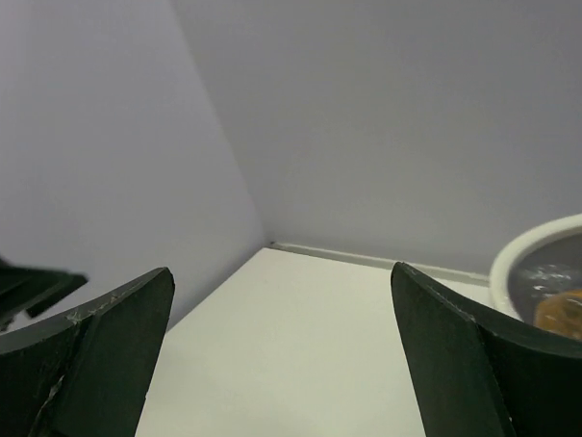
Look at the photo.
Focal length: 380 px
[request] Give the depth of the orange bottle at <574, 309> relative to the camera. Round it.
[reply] 33 cm.
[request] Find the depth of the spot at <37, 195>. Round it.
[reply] 75 cm.
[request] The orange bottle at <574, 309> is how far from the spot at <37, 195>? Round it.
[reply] 87 cm.
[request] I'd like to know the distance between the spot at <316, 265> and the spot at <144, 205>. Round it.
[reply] 45 cm.
